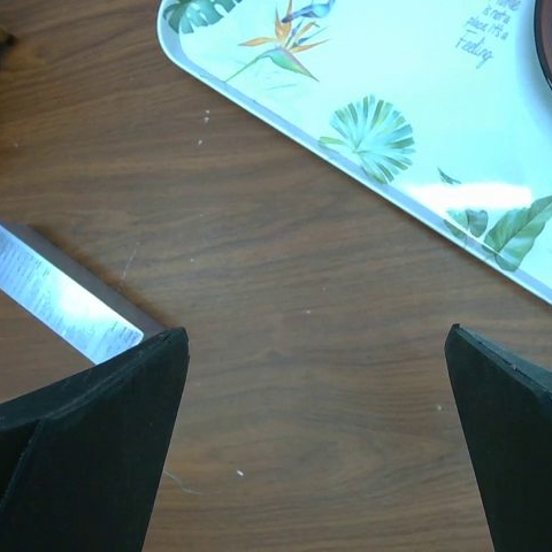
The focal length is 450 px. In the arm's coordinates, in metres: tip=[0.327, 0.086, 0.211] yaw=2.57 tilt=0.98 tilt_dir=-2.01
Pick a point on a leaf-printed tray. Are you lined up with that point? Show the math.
Leaf-printed tray: at (423, 97)
Spot straight below the gripper: (369, 329)
Offset right in the picture ≈ 0.044 m
Offset up in the picture ≈ 0.171 m
Picture right, in the arm's axes = (cos(yaw), sin(yaw)) = (cos(2.57), sin(2.57)) = (-0.841, 0.541)
Picture up, in the arm's axes = (-sin(yaw), cos(yaw)) = (-0.541, -0.841)
Move = offset right × picture right + offset up × picture up = 0.044 × (-0.841, 0.541) + 0.171 × (-0.541, -0.841) = (-0.130, -0.120) m
Target = tip + move = (0.327, 0.086) + (-0.130, -0.120) = (0.197, -0.034) m
Length of the move = √((-0.130)² + (-0.120)²) = 0.177 m
Lined up (within 0.02 m)? 0.177 ≥ 0.02, so no
